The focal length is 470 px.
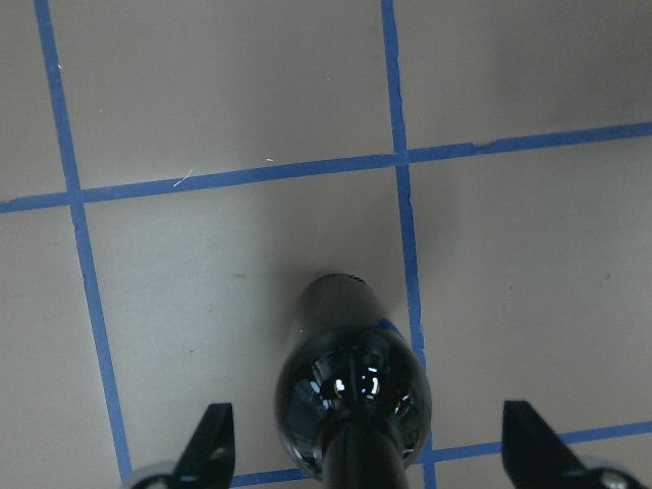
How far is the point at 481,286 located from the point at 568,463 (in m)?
0.260

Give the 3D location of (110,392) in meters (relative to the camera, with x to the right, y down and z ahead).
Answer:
(-0.171, 0.116, 0.367)

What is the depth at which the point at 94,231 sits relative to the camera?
350mm

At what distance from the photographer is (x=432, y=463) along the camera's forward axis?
1.255ft

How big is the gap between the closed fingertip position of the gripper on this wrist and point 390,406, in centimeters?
3.4

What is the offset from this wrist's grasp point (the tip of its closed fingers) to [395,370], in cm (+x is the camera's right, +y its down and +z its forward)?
(1.6, -0.4, 4.2)

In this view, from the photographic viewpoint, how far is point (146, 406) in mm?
369

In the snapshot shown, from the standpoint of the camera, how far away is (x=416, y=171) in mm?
351

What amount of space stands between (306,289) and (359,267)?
4.4cm

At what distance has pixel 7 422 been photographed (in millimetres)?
368

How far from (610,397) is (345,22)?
0.358 metres

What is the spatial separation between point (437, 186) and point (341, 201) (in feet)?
0.238

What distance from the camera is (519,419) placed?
0.444ft

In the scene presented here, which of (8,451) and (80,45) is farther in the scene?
(8,451)

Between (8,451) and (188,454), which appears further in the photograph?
(8,451)

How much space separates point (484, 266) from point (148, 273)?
0.839 ft

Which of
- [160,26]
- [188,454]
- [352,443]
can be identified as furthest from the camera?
[160,26]

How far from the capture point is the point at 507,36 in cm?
34.0

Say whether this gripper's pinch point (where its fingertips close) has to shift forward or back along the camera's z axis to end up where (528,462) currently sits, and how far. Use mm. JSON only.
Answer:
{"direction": "back", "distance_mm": 32}

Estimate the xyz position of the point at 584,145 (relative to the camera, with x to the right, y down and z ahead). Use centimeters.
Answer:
(19.0, -7.4, 35.2)

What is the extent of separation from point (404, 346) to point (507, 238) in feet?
0.591

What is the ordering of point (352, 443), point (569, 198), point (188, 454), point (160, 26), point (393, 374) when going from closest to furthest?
1. point (188, 454)
2. point (352, 443)
3. point (393, 374)
4. point (160, 26)
5. point (569, 198)

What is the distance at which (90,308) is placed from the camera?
357 mm

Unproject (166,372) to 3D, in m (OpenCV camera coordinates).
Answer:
(-0.127, 0.100, 0.366)

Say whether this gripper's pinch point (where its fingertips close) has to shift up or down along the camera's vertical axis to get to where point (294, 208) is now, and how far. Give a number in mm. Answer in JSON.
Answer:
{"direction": "up", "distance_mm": 85}

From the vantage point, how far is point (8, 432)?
0.369 metres

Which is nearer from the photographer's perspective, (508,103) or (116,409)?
(508,103)
